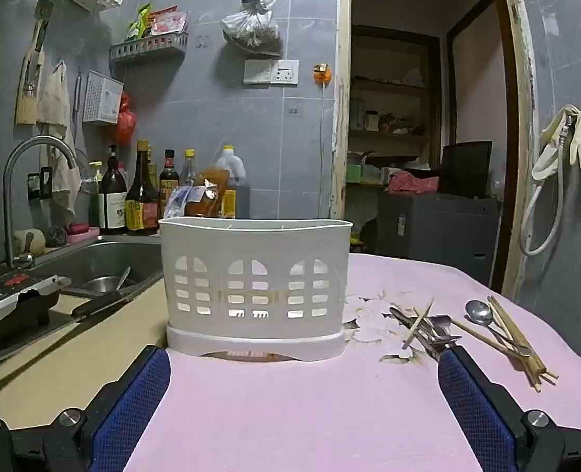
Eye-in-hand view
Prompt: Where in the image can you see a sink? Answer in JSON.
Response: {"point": [110, 264]}

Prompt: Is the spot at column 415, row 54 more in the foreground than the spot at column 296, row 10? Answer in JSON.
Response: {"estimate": false}

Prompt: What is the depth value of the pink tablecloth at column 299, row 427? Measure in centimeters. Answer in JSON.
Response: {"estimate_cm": 19.6}

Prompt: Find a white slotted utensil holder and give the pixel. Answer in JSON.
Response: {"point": [254, 286]}

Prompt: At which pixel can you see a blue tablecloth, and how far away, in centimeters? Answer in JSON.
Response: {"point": null, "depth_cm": null}

